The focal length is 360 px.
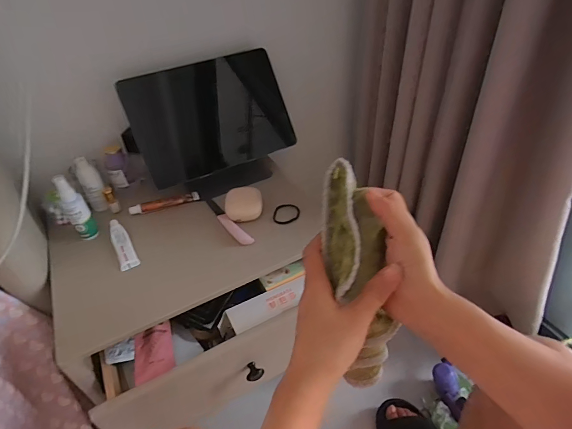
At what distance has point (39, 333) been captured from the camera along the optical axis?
551mm

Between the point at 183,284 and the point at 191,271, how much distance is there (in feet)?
0.08

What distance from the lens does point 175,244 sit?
0.61 meters

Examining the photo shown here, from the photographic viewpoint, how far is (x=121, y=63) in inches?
23.80

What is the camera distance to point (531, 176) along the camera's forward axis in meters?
0.64

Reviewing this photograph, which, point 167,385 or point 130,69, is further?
point 130,69

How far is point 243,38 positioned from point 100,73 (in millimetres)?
259

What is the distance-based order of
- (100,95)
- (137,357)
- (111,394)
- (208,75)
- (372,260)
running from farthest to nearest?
(208,75) > (100,95) > (137,357) > (111,394) > (372,260)

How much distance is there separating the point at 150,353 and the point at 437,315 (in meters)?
0.43

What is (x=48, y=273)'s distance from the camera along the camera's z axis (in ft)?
1.85

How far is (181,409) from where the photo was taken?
1.712 ft

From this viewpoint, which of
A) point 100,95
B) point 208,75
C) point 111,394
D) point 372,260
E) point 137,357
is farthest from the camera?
point 208,75

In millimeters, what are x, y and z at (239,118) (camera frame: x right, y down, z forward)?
(-92, -192, 725)

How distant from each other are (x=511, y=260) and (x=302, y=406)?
27.13 inches

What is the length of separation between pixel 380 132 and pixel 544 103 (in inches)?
12.04

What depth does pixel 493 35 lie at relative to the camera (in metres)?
0.52

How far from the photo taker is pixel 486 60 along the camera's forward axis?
53.9 cm

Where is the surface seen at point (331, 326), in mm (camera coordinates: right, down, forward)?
(36, 88, 284)

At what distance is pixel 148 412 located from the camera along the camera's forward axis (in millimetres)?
504

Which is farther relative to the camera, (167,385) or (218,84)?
(218,84)

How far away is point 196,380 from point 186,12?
60.4 centimetres

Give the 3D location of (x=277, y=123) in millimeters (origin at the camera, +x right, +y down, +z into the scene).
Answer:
(-18, -184, 733)

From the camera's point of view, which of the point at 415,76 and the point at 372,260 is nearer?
the point at 372,260
